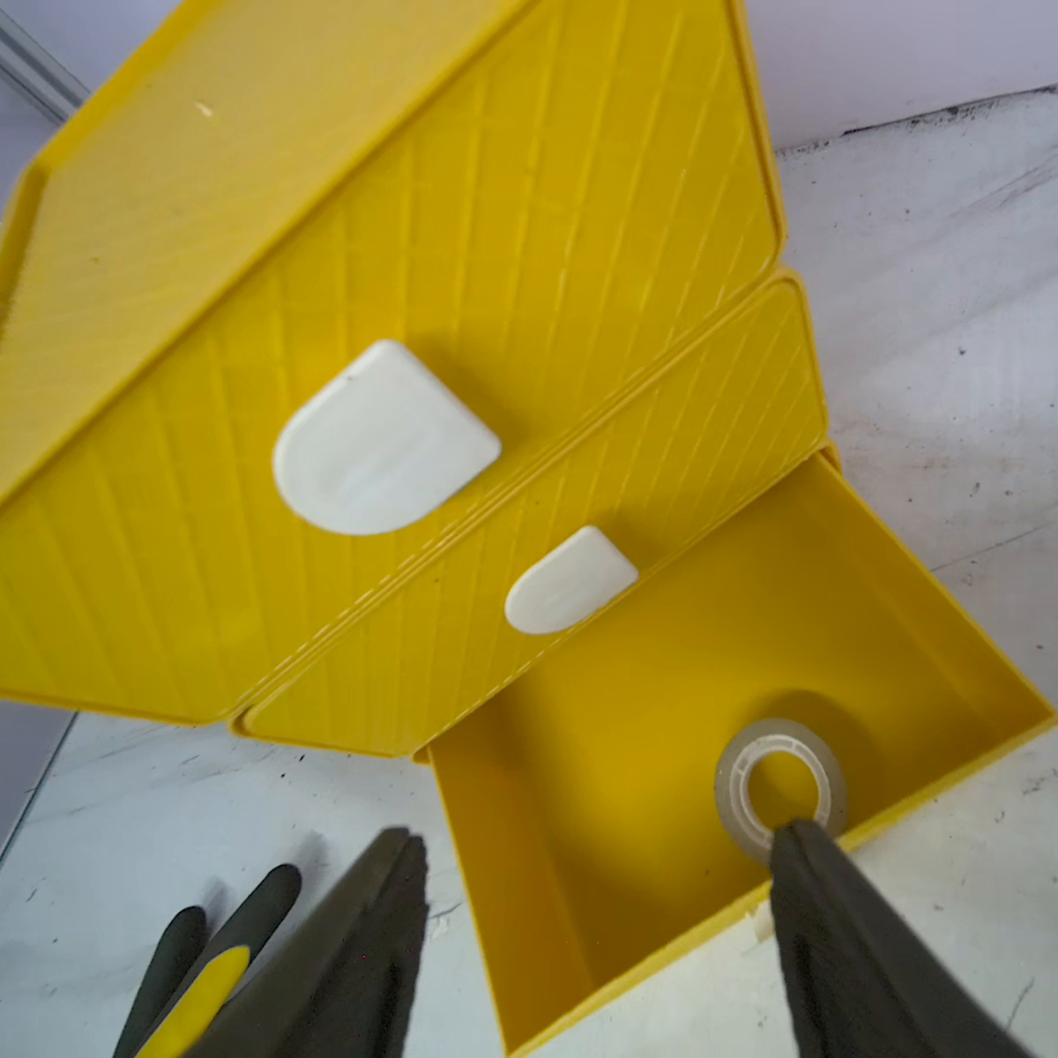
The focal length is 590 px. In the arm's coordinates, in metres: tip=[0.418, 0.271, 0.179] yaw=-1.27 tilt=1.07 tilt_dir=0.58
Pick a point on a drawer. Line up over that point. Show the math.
Drawer: at (799, 622)
Where the gripper would land: (786, 881)
Offset right in the picture ≈ 0.021 m
Offset up in the picture ≈ 0.088 m
Picture right, in the arm's axes = (cos(yaw), sin(yaw)) = (cos(-1.27), sin(-1.27)) = (0.296, -0.955)
Picture up, in the arm's axes = (-sin(yaw), cos(yaw)) = (0.955, 0.296)
Move = offset right × picture right + offset up × picture up = 0.021 × (0.296, -0.955) + 0.088 × (0.955, 0.296) = (0.090, 0.006) m
Target = tip + move = (0.418, 0.271) + (0.090, 0.006) = (0.508, 0.277) m
Length of the move = √(0.090² + 0.006²) = 0.090 m
Already lined up (within 0.02 m)? 0.090 ≥ 0.02, so no
